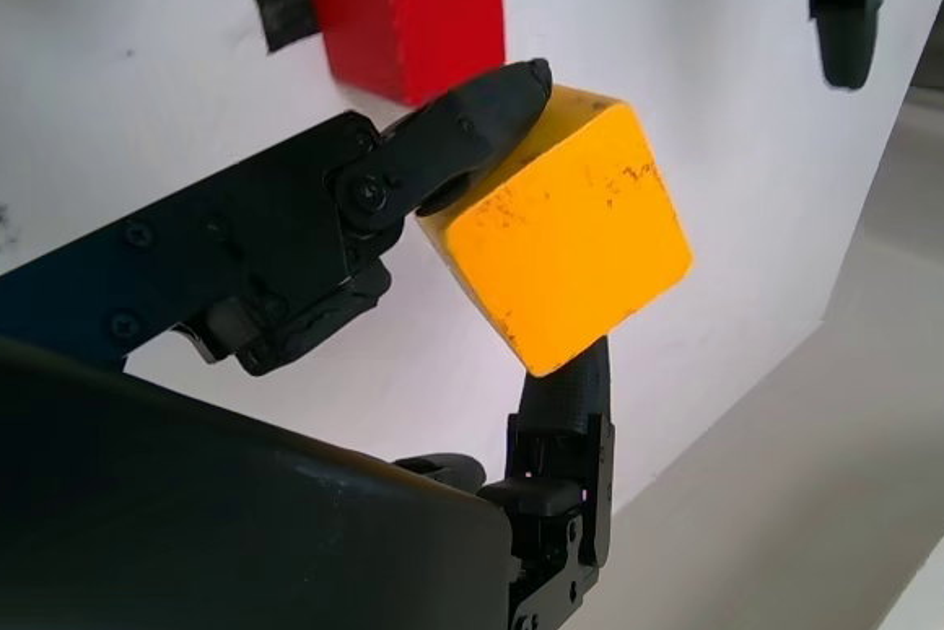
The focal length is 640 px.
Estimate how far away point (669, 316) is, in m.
0.563
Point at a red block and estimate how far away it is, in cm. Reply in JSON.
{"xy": [412, 25], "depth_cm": 20.0}
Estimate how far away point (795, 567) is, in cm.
91.3
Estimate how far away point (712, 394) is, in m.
0.745
